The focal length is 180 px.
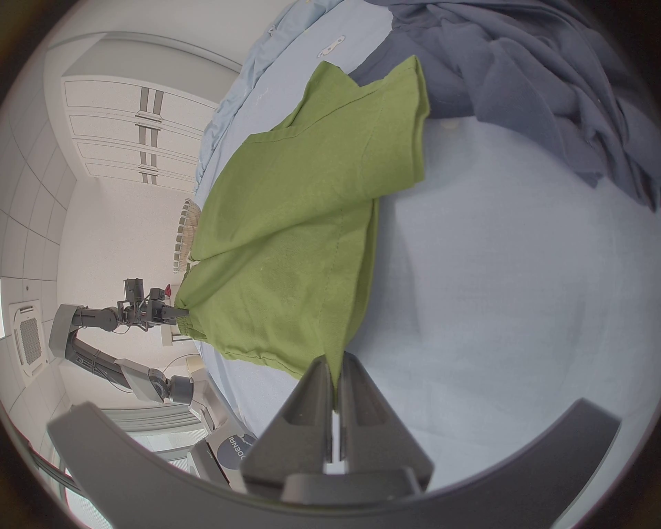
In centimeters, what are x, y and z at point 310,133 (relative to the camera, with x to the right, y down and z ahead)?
(-1.4, -10.1, 11.8)

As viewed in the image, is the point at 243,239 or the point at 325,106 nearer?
the point at 325,106

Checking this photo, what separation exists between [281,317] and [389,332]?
8.2 centimetres

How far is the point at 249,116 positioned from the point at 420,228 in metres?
0.493

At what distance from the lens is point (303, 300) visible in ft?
0.390

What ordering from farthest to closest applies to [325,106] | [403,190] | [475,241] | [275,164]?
[275,164] → [325,106] → [403,190] → [475,241]

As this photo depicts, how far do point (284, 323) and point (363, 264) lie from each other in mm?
78

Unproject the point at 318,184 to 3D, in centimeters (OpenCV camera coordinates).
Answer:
(-0.6, -4.7, 9.8)

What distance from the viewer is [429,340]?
7.3 centimetres

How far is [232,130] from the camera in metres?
0.455

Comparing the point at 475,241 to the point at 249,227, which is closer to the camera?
the point at 475,241

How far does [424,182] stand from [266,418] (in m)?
0.283

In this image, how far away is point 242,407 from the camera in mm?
222

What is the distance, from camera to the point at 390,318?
8.7cm

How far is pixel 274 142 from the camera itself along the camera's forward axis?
15.2 cm

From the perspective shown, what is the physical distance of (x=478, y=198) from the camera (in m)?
0.061

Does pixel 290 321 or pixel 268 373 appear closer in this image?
pixel 290 321

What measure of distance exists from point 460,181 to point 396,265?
52mm

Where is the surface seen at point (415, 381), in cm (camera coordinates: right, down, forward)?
(4.3, 5.8, 7.4)

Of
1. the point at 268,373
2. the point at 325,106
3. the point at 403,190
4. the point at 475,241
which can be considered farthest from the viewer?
the point at 268,373

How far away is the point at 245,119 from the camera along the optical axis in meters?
0.352

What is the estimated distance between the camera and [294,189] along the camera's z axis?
4.45 inches

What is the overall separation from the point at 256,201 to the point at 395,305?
0.139 meters
